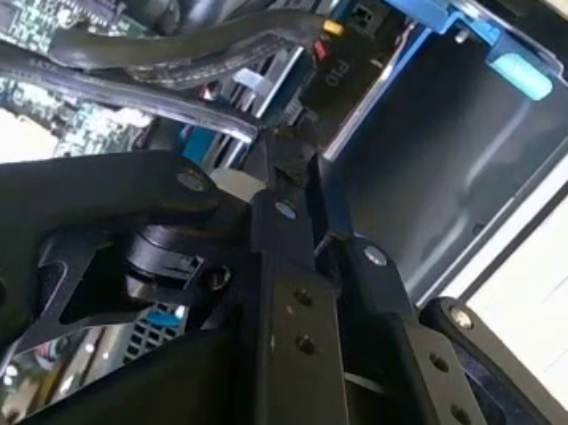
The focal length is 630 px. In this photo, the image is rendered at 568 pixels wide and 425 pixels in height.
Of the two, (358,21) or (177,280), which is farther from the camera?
(358,21)

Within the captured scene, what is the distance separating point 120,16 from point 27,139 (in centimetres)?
7.8

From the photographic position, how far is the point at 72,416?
0.217 ft

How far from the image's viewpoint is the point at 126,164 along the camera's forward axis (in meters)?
0.103

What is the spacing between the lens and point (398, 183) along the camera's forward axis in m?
0.239

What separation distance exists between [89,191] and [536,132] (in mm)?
134

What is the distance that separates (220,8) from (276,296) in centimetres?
23.3

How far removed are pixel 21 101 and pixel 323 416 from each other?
27.7 cm

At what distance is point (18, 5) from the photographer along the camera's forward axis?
0.923ft

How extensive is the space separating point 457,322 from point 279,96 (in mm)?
83

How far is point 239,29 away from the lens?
0.501 ft

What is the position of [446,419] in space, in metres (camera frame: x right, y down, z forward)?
(0.020, 0.026, 0.079)

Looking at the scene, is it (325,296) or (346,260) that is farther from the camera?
(346,260)

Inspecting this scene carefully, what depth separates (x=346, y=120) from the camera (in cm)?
16.6

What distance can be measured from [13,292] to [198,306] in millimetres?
42

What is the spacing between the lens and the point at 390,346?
95 millimetres

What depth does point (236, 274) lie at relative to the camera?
3.98 inches

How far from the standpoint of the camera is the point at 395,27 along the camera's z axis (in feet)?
0.517

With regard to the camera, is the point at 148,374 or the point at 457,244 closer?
the point at 148,374

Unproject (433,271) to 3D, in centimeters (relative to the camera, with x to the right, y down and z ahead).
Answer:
(4.6, 1.8, 19.3)

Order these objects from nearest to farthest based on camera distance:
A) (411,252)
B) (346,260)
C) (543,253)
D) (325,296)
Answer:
(325,296)
(346,260)
(411,252)
(543,253)

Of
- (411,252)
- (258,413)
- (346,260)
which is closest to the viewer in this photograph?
(258,413)

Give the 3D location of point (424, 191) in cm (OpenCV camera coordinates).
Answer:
(4.9, -0.7, 22.1)
